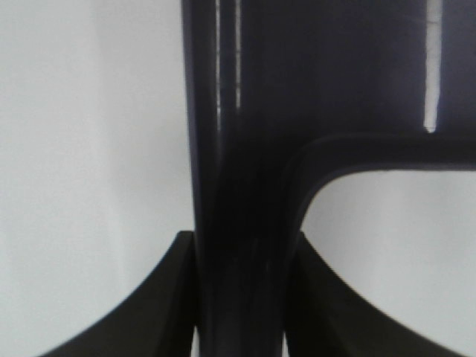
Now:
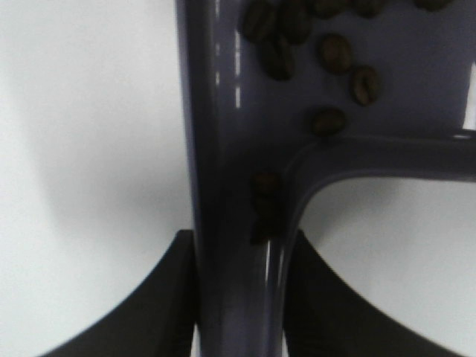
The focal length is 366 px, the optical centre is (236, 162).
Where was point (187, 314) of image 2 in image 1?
on the gripper
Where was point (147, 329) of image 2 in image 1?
on the gripper
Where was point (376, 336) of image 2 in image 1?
on the gripper
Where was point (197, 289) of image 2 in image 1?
on the gripper
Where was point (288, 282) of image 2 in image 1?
on the gripper
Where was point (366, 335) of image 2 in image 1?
on the gripper
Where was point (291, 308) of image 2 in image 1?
on the gripper
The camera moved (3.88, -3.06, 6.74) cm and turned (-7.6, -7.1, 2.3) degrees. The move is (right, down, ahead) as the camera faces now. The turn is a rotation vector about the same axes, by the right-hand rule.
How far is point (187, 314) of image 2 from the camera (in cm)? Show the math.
Match in image 1: it moves with the camera, so can't triangulate
Estimated depth: about 9.5 cm
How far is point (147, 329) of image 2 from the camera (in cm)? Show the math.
Match in image 1: it moves with the camera, so can't triangulate
Estimated depth: about 6.9 cm
